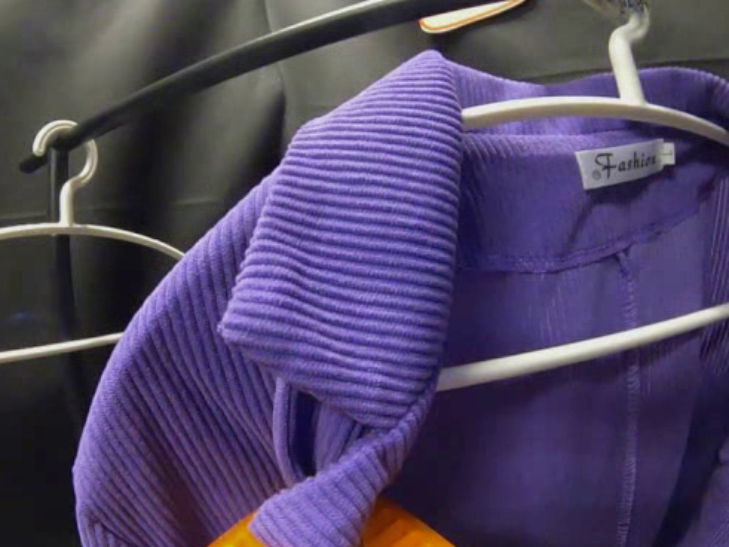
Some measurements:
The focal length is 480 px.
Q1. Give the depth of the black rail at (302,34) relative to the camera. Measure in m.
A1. 0.201 m

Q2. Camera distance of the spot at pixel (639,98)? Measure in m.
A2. 0.145 m

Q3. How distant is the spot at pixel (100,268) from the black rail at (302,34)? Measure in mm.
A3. 369 mm

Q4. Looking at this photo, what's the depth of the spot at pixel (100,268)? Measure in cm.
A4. 44.4 cm

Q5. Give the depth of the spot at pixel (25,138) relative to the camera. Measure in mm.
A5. 378 mm

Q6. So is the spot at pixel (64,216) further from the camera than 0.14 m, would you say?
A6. Yes

